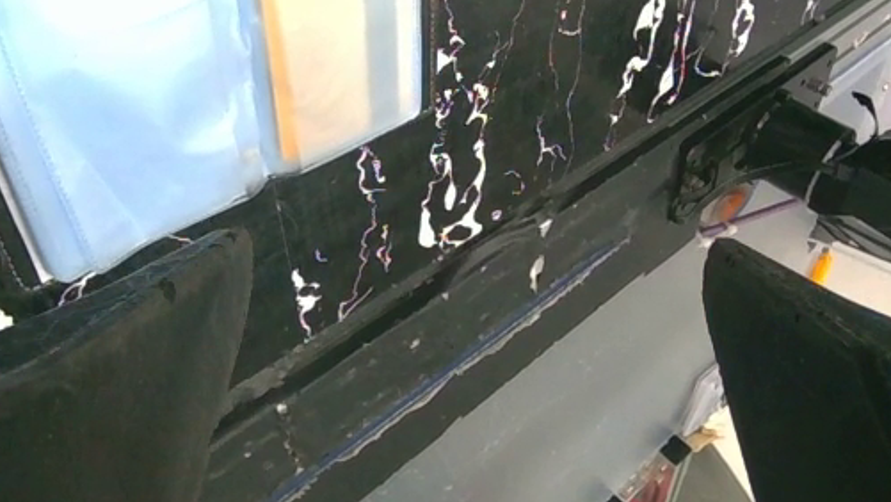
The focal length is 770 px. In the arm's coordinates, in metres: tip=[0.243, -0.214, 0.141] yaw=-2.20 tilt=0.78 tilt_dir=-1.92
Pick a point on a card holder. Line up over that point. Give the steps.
Card holder: at (171, 61)
Going straight down, the gripper lands at: (192, 32)
Error right in the picture ≈ -0.007 m
Error up in the picture ≈ -0.007 m
Picture right, in the arm's axes = (cos(yaw), sin(yaw)) = (cos(-2.20), sin(-2.20)) = (-0.589, -0.808)
Picture up, in the arm's axes = (-sin(yaw), cos(yaw)) = (0.808, -0.589)
Move = error right * picture right + error up * picture up = -0.007 * (-0.589, -0.808) + (-0.007) * (0.808, -0.589) = (-0.002, 0.010) m
Target = tip + move = (0.243, -0.214) + (-0.002, 0.010) = (0.241, -0.204) m
Distance to move = sqrt((-0.002)^2 + 0.010^2) = 0.010 m
Lined up before moving (within 0.02 m)? 0.010 < 0.02, so yes
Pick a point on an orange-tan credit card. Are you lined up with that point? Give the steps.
Orange-tan credit card: at (315, 6)
Going straight down, the gripper lands at: (192, 32)
Error right in the picture ≈ 0.039 m
Error up in the picture ≈ -0.006 m (measured parallel to the ground, though from here the point appears above the landing spot)
Picture right, in the arm's axes = (cos(yaw), sin(yaw)) = (cos(-2.20), sin(-2.20)) = (-0.589, -0.808)
Picture up, in the arm's axes = (-sin(yaw), cos(yaw)) = (0.808, -0.589)
Move = error right * picture right + error up * picture up = 0.039 * (-0.589, -0.808) + (-0.006) * (0.808, -0.589) = (-0.028, -0.028) m
Target = tip + move = (0.243, -0.214) + (-0.028, -0.028) = (0.215, -0.242) m
Distance to move = sqrt((-0.028)^2 + (-0.028)^2) = 0.040 m
Lined up (within 0.02 m)? 0.040 >= 0.02, so no
